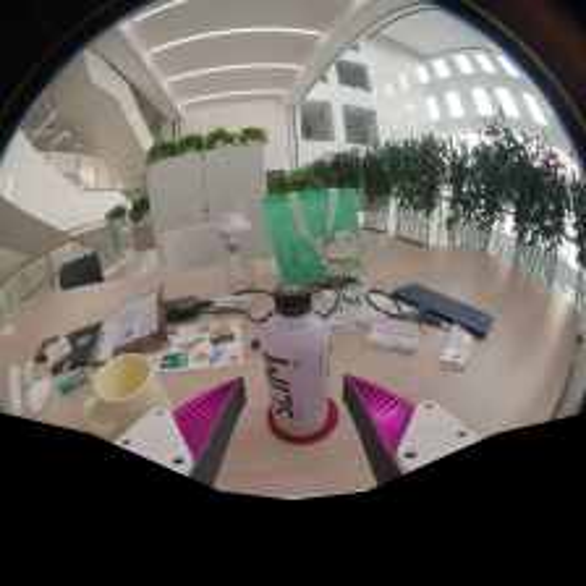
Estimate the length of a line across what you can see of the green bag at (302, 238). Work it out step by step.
Real span: about 24.1 cm
Endpoints: (272, 242), (360, 232)
Span in pixels = sqrt((360 - 272)^2 + (242 - 232)^2) = 89 px
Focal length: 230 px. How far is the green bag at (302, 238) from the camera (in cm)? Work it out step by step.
Depth = focal length * real span / span in pixels = 230 * 24.1 / 89 = 62.3 cm
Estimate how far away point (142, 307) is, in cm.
47.0
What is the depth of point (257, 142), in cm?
253.6
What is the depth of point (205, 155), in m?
2.365
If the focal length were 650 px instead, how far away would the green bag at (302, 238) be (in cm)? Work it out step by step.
Depth = focal length * real span / span in pixels = 650 * 24.1 / 89 = 176.0 cm
